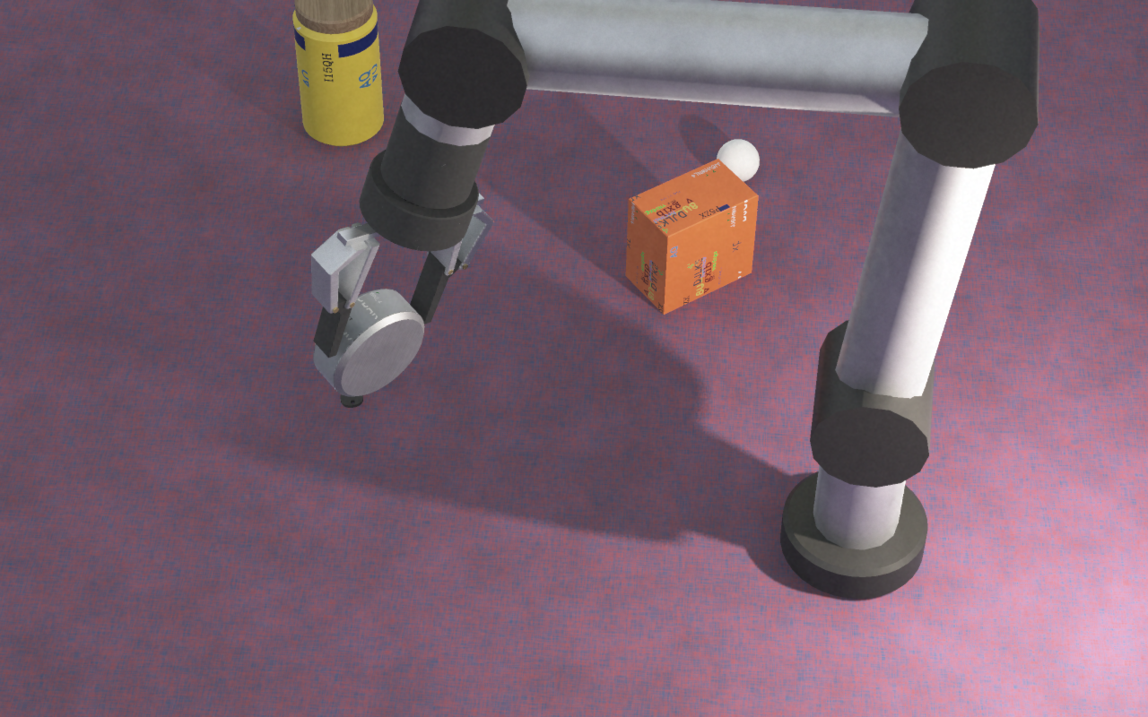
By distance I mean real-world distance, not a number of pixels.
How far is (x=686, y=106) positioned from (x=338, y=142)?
0.337 metres

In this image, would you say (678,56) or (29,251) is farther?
(29,251)

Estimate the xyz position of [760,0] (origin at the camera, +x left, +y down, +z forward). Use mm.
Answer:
(-190, -363, 2318)

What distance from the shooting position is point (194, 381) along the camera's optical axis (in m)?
1.942

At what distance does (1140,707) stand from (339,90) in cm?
90.3

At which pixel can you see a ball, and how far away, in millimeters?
(740, 158), 2096 millimeters

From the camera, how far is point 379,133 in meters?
2.168

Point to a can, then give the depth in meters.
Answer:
(373, 344), 1.709 meters

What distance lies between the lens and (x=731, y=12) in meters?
1.486

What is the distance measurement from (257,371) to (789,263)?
0.484 meters

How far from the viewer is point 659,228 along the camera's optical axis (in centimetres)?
194.3

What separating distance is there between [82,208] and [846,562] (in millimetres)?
793

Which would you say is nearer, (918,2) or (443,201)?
(918,2)

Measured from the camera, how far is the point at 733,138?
2.169 m

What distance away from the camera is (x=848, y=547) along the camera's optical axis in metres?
1.776

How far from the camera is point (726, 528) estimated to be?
1.836m

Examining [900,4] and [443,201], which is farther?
[900,4]

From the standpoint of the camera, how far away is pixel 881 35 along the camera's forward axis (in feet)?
4.773

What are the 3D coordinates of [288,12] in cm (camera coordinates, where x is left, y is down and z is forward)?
(28.7, -34.7, 229.6)
